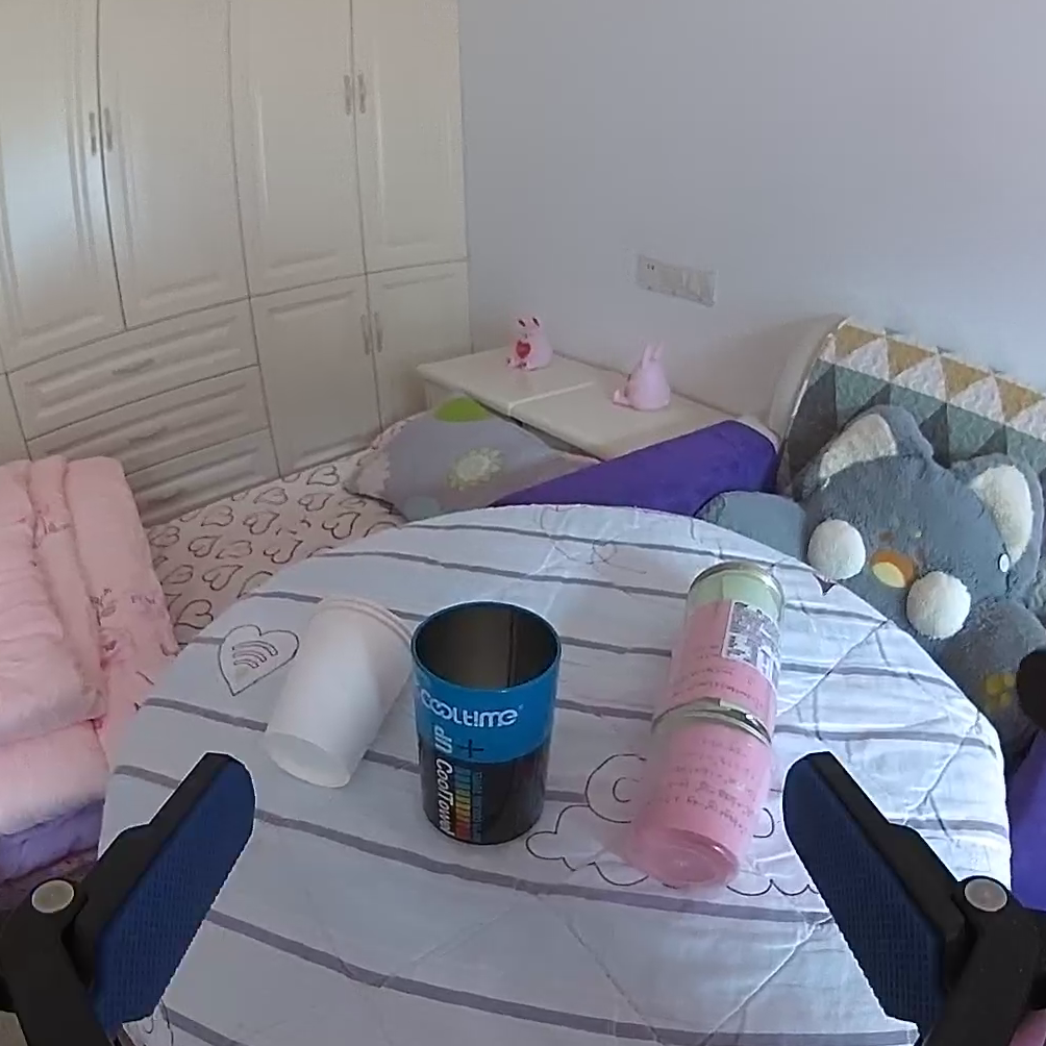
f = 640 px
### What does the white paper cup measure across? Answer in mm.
Approximately 60 mm.

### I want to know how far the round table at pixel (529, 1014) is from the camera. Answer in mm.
Approximately 226 mm.

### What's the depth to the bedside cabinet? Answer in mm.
Approximately 1581 mm.

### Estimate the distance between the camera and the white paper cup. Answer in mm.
Approximately 326 mm.

